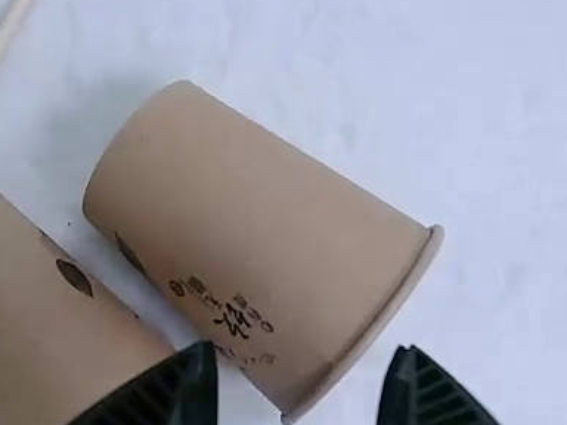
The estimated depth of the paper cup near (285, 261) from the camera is seven inches.
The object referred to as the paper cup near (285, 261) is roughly three inches long.
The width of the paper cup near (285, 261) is two inches.
